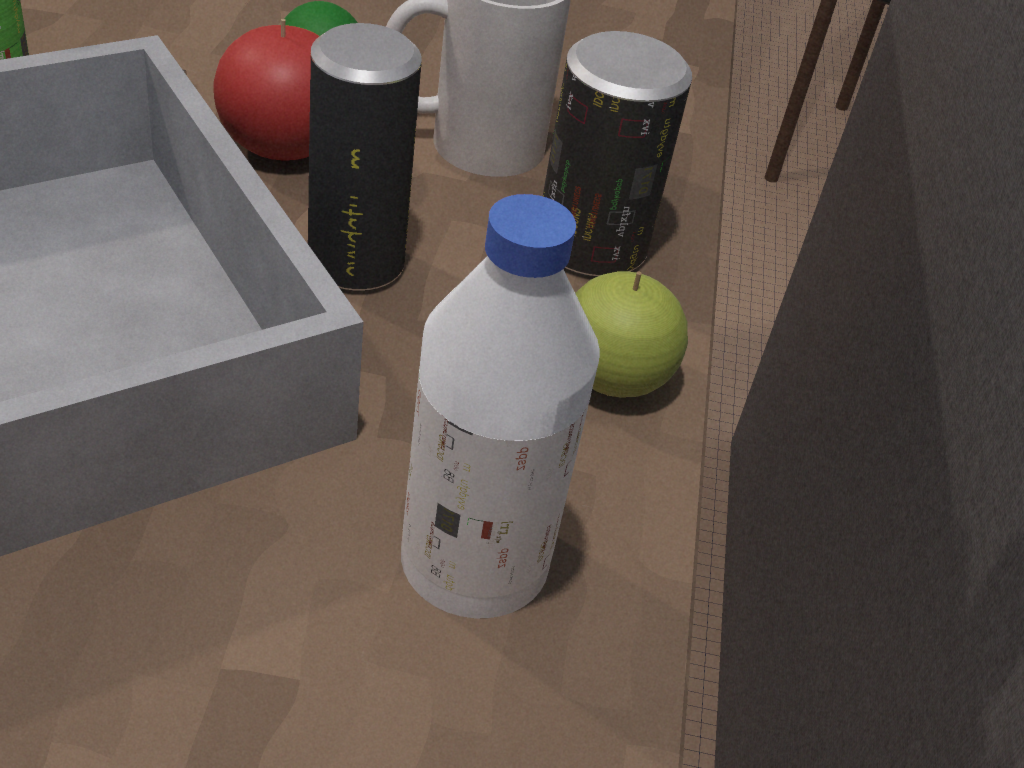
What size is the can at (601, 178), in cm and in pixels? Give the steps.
Real size ≈ 13.3 cm
Endpoints: (578, 273), (637, 34)
Size in pixels = sqrt((637 - 578)^2 + (273 - 34)^2) = 246 px
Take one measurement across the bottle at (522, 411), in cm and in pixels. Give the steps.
Real size ≈ 6.4 cm
Endpoints: (417, 387), (583, 425)
Size in pixels = sqrt((583 - 417)^2 + (425 - 387)^2) = 170 px
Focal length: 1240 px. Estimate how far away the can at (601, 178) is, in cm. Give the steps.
Distance = focal length * real size / size in pixels = 1240 * 13.3 / 246 = 67.0 cm
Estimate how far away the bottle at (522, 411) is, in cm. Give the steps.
Distance = focal length * real size / size in pixels = 1240 * 6.4 / 170 = 46.7 cm
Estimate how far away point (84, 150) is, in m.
0.700
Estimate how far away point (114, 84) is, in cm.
68.2
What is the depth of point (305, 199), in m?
0.723
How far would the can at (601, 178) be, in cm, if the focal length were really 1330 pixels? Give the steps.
Distance = focal length * real size / size in pixels = 1330 * 13.3 / 246 = 71.9 cm
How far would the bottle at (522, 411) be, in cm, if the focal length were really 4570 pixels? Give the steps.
Distance = focal length * real size / size in pixels = 4570 * 6.4 / 170 = 172.0 cm
